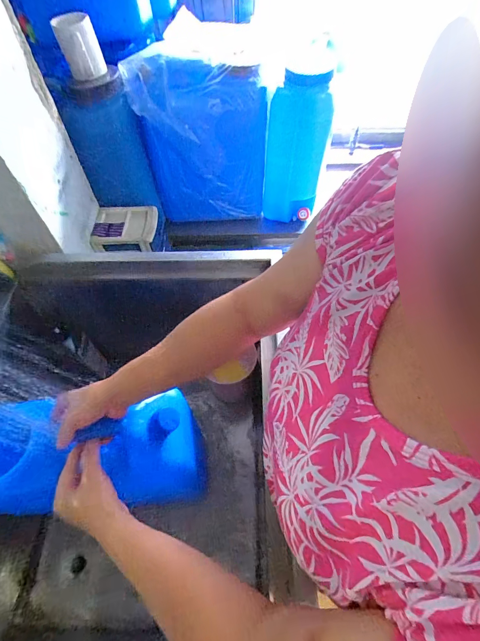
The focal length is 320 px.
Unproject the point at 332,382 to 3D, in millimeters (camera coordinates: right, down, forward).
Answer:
(78, 52, 271)

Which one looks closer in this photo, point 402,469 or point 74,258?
point 402,469

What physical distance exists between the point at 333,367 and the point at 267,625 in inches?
8.64

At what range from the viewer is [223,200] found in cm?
98.5

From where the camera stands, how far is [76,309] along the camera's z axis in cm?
73.6

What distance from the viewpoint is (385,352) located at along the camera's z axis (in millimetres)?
223

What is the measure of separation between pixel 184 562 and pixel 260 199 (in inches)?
37.52

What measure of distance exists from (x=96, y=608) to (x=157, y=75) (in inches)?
46.99

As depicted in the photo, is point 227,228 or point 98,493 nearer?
point 98,493

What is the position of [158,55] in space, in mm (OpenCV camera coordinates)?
(-191, -621, 755)

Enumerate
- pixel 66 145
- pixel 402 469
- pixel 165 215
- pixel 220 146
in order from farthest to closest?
pixel 165 215 > pixel 220 146 > pixel 66 145 > pixel 402 469

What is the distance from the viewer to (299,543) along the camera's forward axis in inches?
10.25

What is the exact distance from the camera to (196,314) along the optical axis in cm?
43.7

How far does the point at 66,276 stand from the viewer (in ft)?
2.154

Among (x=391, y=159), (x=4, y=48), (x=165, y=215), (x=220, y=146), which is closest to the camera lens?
(x=391, y=159)

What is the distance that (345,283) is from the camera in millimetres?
268

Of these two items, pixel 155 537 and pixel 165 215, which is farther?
pixel 165 215

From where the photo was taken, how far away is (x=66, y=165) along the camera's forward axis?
70.7 centimetres

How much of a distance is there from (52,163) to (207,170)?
15.18 inches

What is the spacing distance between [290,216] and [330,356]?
88.1cm

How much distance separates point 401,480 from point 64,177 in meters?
0.824

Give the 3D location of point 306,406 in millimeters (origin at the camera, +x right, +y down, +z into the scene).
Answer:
(62, 79, 296)

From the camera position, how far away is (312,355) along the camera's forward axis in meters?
0.297
